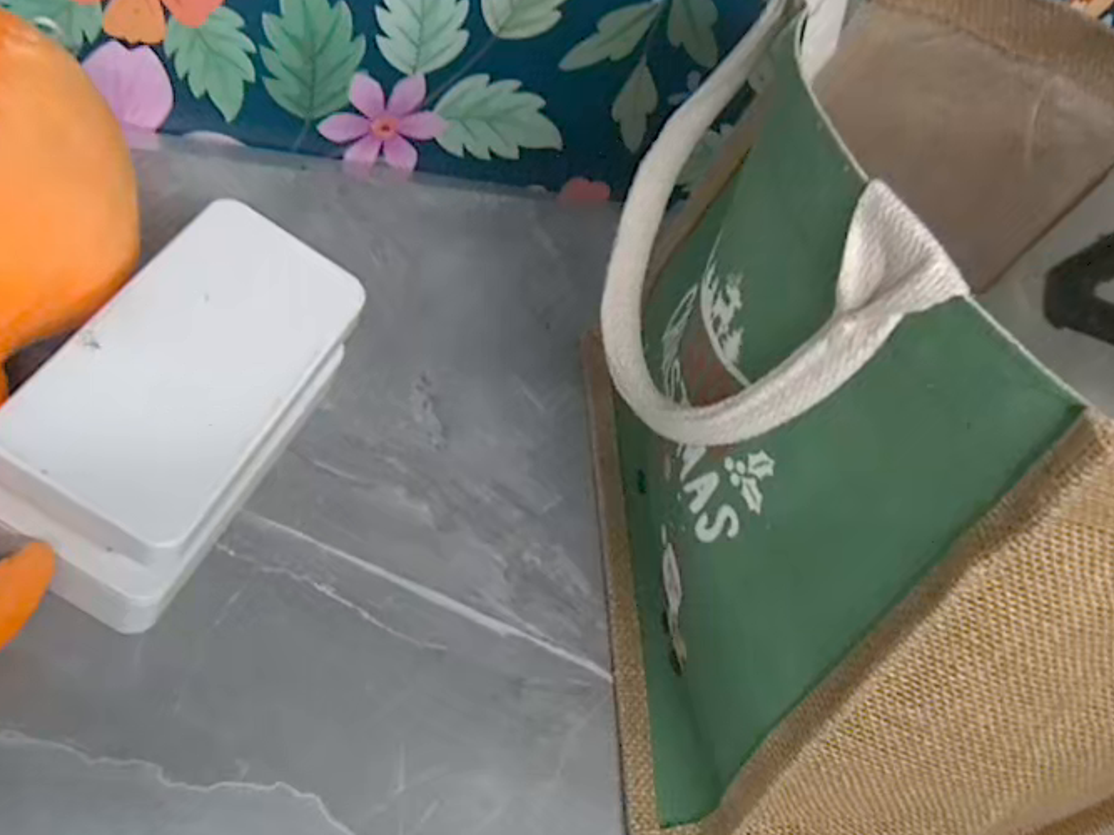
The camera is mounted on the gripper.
Q: What's your best estimate of how long the white box is? Reply in plain English.
A: Probably 0.135 metres.
Q: The white box — how wide is it in reality? Reply in plain English.
A: Roughly 0.071 metres.
Q: Along the viewing direction, how far away is the canvas bag? Reply in plain English.
A: Roughly 0.305 metres from the viewpoint.
Q: Depth estimate for the white box, please. Reply in plain English.
A: 0.352 metres, roughly.
